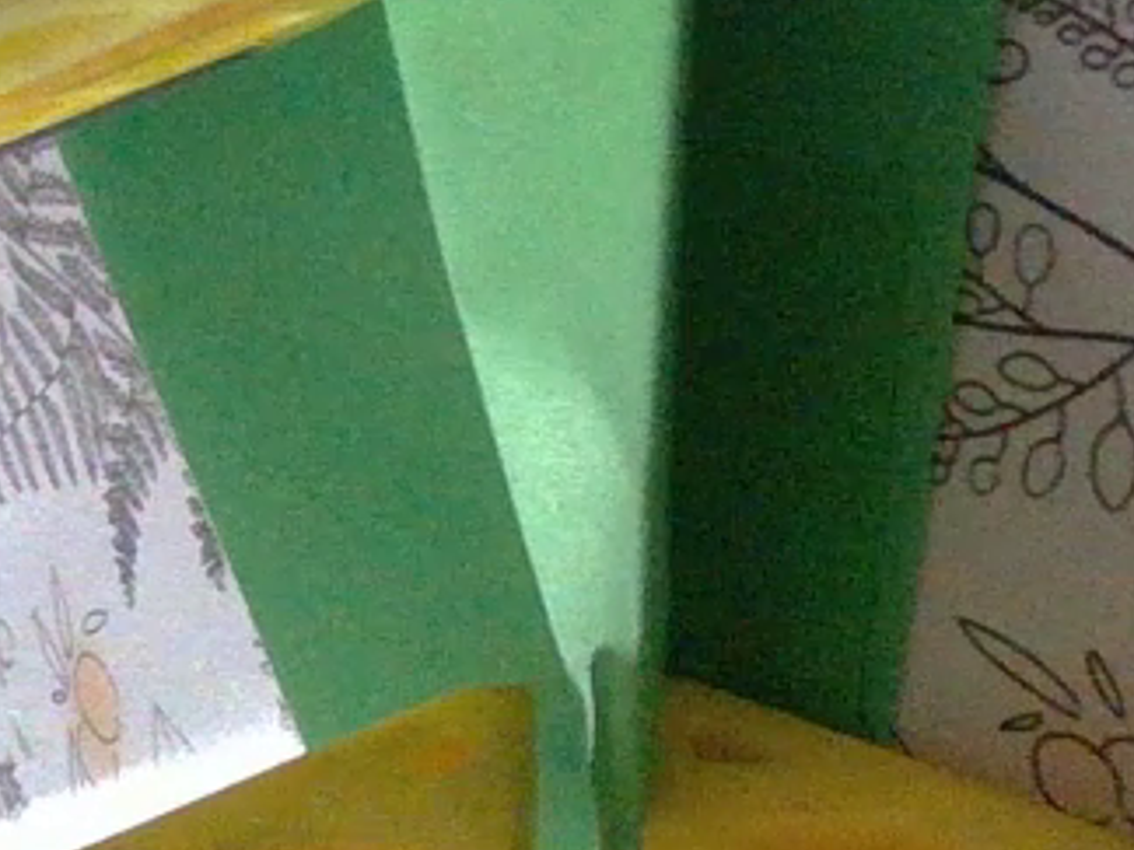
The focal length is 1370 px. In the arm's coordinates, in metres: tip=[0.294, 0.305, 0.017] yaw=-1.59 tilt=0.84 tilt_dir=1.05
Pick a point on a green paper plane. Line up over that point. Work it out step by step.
Green paper plane: at (831, 19)
Where the gripper would land: (593, 740)
Error right in the image ≈ 0.019 m
Error up in the image ≈ 0.047 m
Image right, in the arm's axes = (cos(yaw), sin(yaw)) = (cos(-1.59), sin(-1.59)) = (-0.019, -1.000)
Image up, in the arm's axes = (-sin(yaw), cos(yaw)) = (1.000, -0.019)
Move = error right × image right + error up × image up = 0.019 × (-0.019, -1.000) + 0.047 × (1.000, -0.019) = (0.047, -0.020) m
Target = tip + move = (0.294, 0.305) + (0.047, -0.020) = (0.341, 0.285) m
Distance to move = √(0.047² + (-0.020)²) = 0.051 m
Lined up before the move (within 0.02 m)? 0.051 ≥ 0.02, so no
